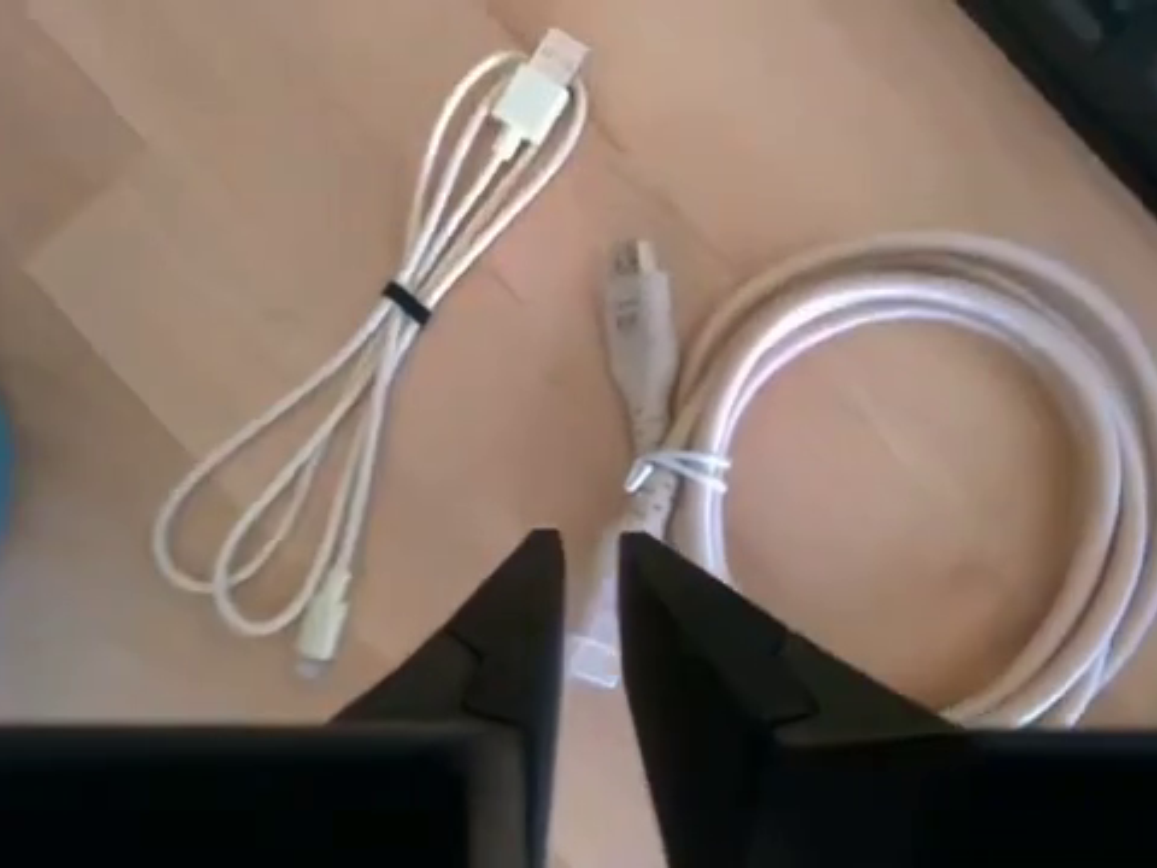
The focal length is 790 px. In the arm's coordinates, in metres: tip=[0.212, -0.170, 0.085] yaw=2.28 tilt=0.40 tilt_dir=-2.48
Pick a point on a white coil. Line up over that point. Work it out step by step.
White coil: at (938, 483)
Spot straight below the gripper: (554, 514)
Gap right in the picture: about 0.106 m
Gap up in the picture: about 0.008 m
Picture right, in the arm's axes = (cos(yaw), sin(yaw)) = (cos(2.28), sin(2.28)) = (-0.651, 0.759)
Picture up, in the arm's axes = (-sin(yaw), cos(yaw)) = (-0.759, -0.651)
Move = gap right * picture right + gap up * picture up = 0.106 * (-0.651, 0.759) + 0.008 * (-0.759, -0.651) = (-0.075, 0.075) m
Target = tip + move = (0.212, -0.170) + (-0.075, 0.075) = (0.137, -0.095) m
Distance to move = sqrt((-0.075)^2 + 0.075^2) = 0.106 m
Lined up before moving (within 0.02 m)? 0.106 >= 0.02, so no
